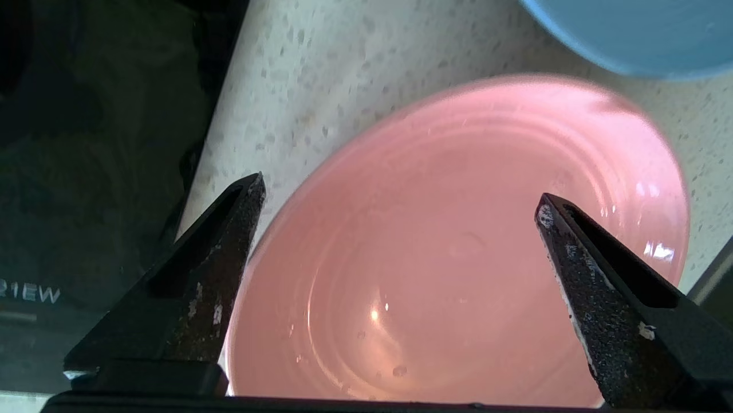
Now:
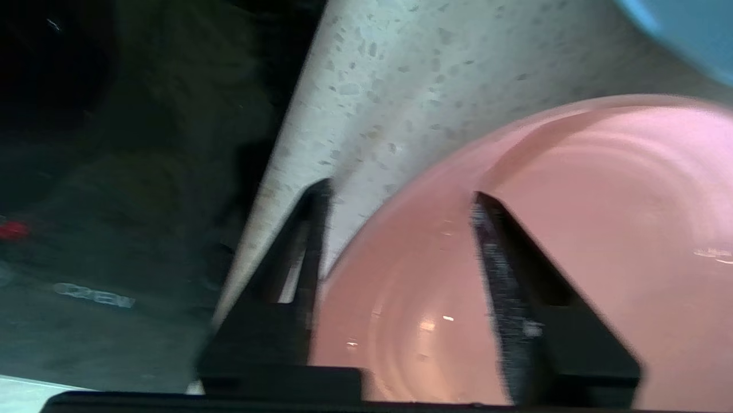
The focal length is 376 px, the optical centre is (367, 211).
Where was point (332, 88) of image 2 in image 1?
[262, 74]
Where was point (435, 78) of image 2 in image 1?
[362, 64]
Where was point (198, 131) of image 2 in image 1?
[127, 114]
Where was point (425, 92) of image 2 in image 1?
[353, 78]
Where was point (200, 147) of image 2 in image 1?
[129, 131]
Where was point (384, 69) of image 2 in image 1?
[313, 55]
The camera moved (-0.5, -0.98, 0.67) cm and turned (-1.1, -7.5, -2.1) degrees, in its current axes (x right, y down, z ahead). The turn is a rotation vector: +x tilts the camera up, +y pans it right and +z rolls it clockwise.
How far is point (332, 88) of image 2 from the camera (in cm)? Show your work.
Same point in image 1: (262, 74)
Lens distortion: small
Corrected for the turn = (262, 74) rotated by (1.1, 7.5, 2.1) degrees = (318, 67)
Shift in y = 67 - 88 = -21 px
Pixels from centre = 67 - 211 = -144 px
Depth = (focal length · move down - pixels from centre · move ahead) / shift = (376 · (-0.98) - (-144) · 0.67) / (-21) = (-368.48 - (-96.48)) / (-21) = -272 / (-21) = 13.0 cm
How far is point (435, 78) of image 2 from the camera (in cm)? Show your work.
Same point in image 1: (362, 64)
Lens distortion: small
Corrected for the turn = (362, 64) rotated by (1.1, 7.5, 2.1) degrees = (417, 55)
Shift in y = 55 - 78 = -23 px
Pixels from centre = 55 - 211 = -156 px
Depth = (focal length · move down - pixels from centre · move ahead) / shift = (376 · (-0.98) - (-156) · 0.67) / (-23) = (-368.48 - (-104.52)) / (-23) = -263.96 / (-23) = 11.5 cm
